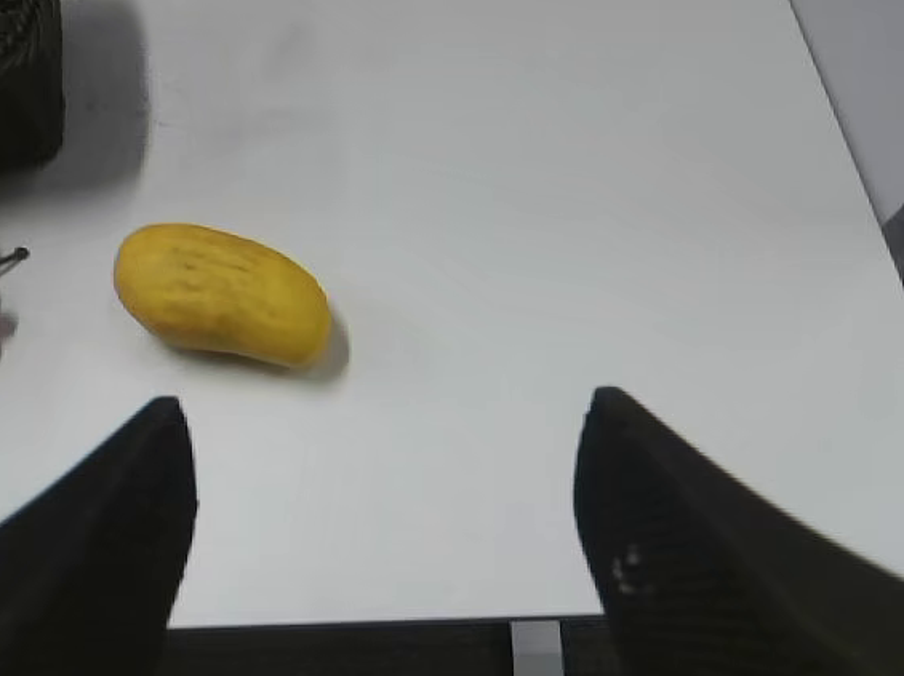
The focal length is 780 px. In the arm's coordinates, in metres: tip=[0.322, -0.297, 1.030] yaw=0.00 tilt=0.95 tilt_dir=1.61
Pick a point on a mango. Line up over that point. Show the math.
Mango: pixel (212, 291)
Going straight down, the gripper lands at: (408, 646)
Gap right in the picture ~ -0.087 m
Gap up in the picture ~ 0.146 m
Picture right, in the arm's axes = (cos(yaw), sin(yaw)) = (cos(0.00), sin(0.00)) = (1.000, 0.000)
Picture up, in the arm's axes = (-sin(yaw), cos(yaw)) = (0.000, 1.000)
Move = gap right * picture right + gap up * picture up = -0.087 * (1.000, 0.000) + 0.146 * (0.000, 1.000) = (-0.087, 0.146) m
Goal = tip + move = (0.322, -0.297) + (-0.087, 0.146) = (0.235, -0.151) m
Distance to move = sqrt((-0.087)**2 + 0.146**2) = 0.170 m
Lined up before the move (within 0.02 m)? 0.170 >= 0.02, so no
